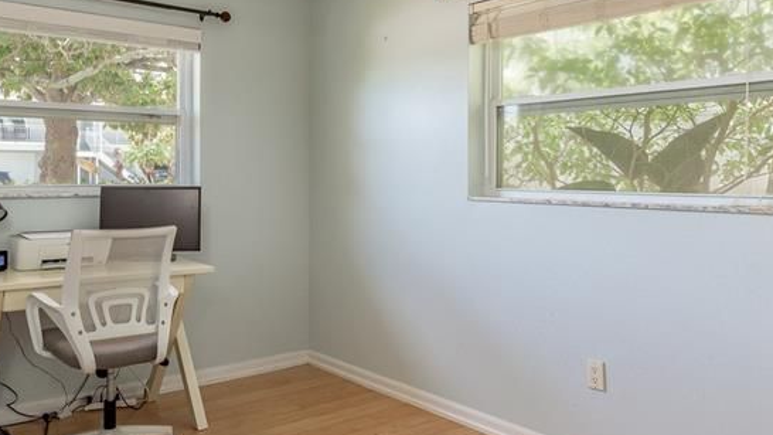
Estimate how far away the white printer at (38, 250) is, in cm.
308.8
